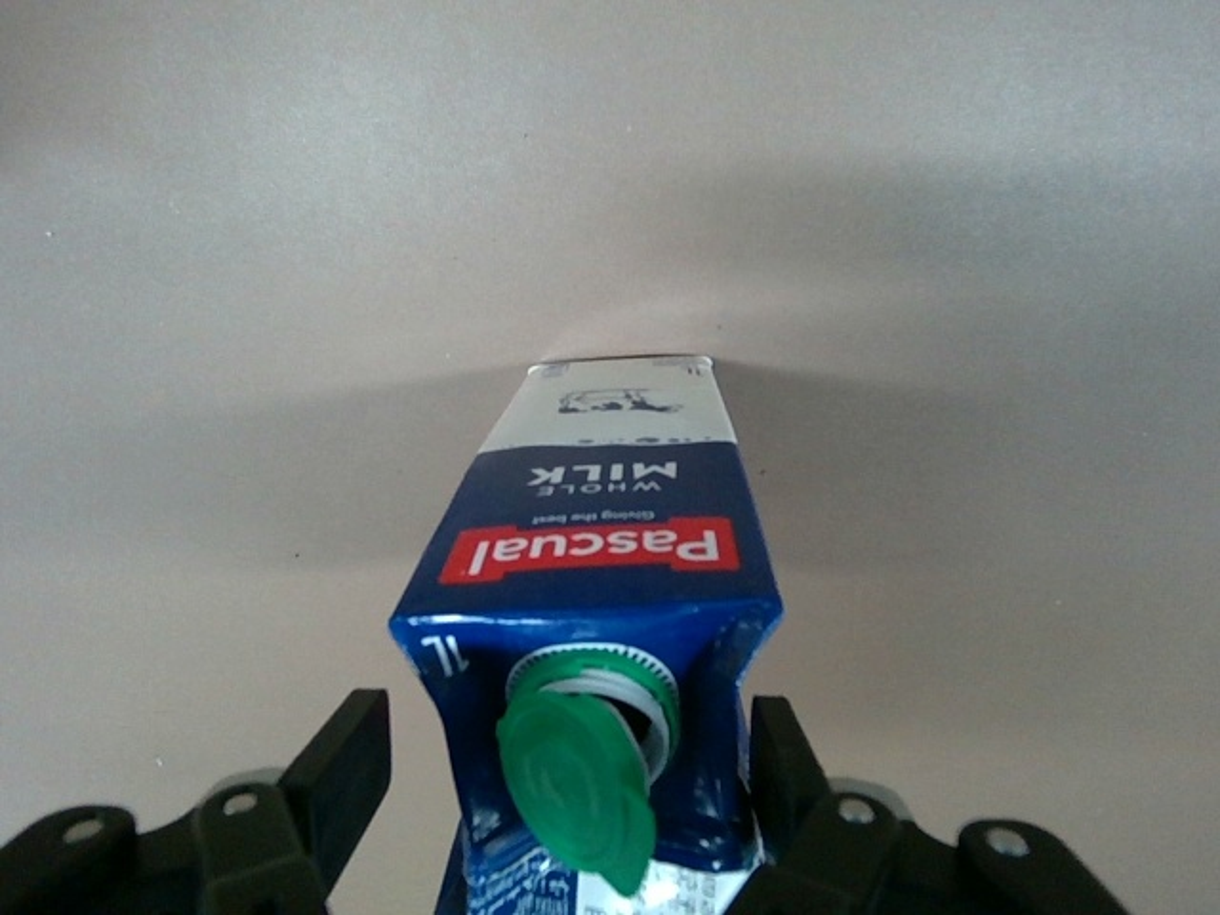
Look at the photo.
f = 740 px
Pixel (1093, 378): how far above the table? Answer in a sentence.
Relative to the table, the height of pixel (1093, 378) is 0 mm.
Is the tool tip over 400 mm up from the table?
No.
